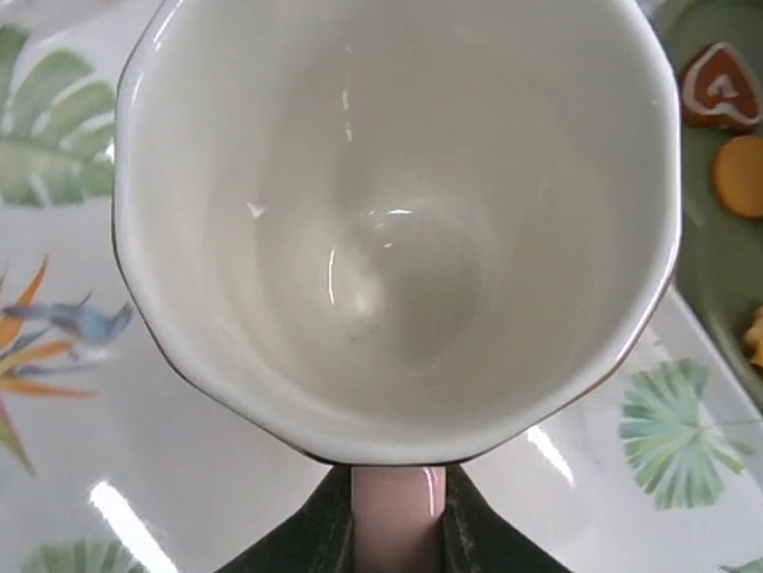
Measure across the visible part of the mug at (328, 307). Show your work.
True span ≈ 7.2 cm
Endpoints: (139, 307), (652, 307)
Span in the image = 652 − 139 = 513 px
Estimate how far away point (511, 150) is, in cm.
12.2
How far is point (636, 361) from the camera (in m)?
0.313
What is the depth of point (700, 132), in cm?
33.6
